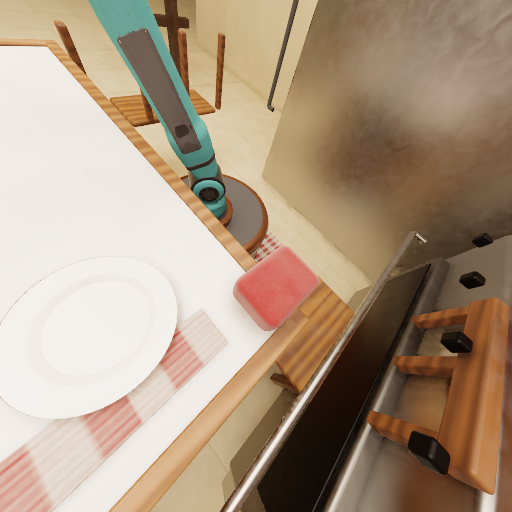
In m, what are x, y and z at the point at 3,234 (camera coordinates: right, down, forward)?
(-0.496, -0.042, 0.362)

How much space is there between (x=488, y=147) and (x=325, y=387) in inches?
47.50

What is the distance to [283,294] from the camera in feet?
1.147

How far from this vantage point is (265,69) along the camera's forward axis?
243.4 cm

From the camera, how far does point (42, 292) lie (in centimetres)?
32.3

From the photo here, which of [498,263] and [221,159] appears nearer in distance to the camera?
[498,263]

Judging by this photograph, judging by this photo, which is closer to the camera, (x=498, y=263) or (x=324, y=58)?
(x=498, y=263)

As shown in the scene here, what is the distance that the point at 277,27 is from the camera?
2.102 metres

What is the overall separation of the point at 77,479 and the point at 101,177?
1.880 ft

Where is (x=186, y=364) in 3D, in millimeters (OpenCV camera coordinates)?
(-125, 195, 332)

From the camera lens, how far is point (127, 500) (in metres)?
0.248

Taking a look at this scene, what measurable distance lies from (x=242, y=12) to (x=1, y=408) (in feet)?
12.475

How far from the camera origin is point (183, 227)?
46.6cm

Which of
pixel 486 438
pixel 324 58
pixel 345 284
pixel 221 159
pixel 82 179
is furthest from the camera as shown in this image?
pixel 221 159

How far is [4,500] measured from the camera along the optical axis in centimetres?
22.5

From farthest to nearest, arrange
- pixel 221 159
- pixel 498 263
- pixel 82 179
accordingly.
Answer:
pixel 221 159, pixel 498 263, pixel 82 179

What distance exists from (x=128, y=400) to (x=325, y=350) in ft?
2.281

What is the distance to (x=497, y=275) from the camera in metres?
0.586

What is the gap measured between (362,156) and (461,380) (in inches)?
46.40

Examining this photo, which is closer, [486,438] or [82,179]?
[486,438]

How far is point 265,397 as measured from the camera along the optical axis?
101.3 cm

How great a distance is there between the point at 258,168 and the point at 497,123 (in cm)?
154.4

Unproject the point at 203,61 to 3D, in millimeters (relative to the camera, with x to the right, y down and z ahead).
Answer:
(-780, -2891, 2744)
